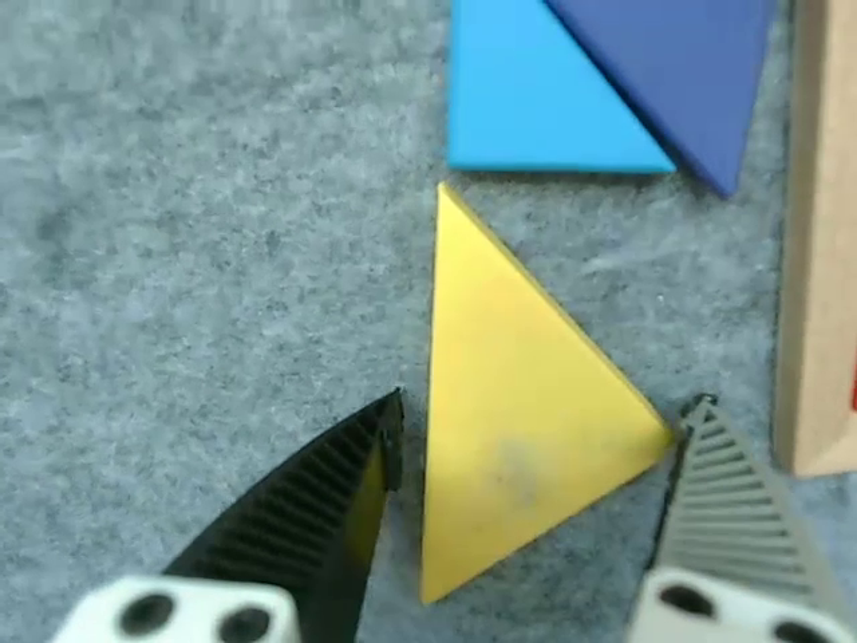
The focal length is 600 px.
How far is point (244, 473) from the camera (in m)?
0.136
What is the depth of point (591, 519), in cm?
13.9
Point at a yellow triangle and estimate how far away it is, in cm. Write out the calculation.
Position in the image: (540, 427)
Edges: (431, 393), (647, 402)
Size in pixels = √((647 - 431)² + (402 - 393)²) = 216 px
True size ≈ 4.2 cm
Distance = focal length · true size / size in pixels = 600 · 4.2 / 216 = 11.7 cm
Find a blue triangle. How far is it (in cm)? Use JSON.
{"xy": [533, 107], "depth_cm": 9.2}
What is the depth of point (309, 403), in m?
0.127
